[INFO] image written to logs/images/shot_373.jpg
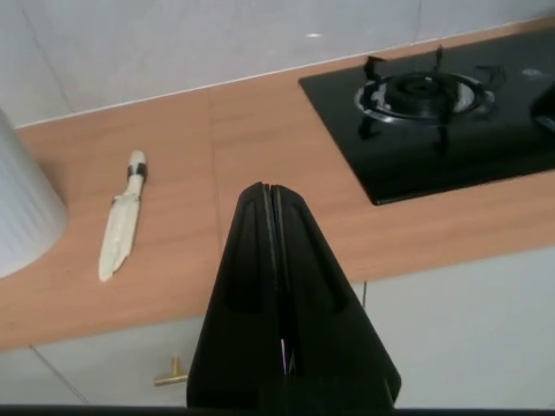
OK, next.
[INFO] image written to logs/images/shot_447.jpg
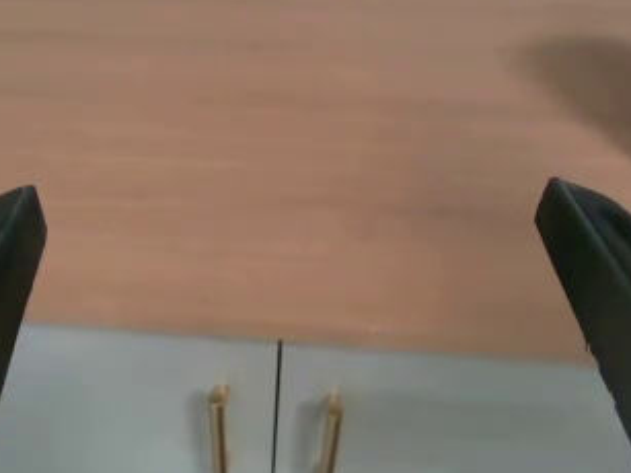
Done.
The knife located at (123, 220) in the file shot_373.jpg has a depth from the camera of 46.1 centimetres.
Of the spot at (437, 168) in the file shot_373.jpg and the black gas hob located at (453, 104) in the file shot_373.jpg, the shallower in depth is the spot at (437, 168) in the file shot_373.jpg.
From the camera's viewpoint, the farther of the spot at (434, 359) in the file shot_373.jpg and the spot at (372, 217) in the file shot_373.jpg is the spot at (434, 359) in the file shot_373.jpg.
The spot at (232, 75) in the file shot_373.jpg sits 79.0 centimetres from the camera.
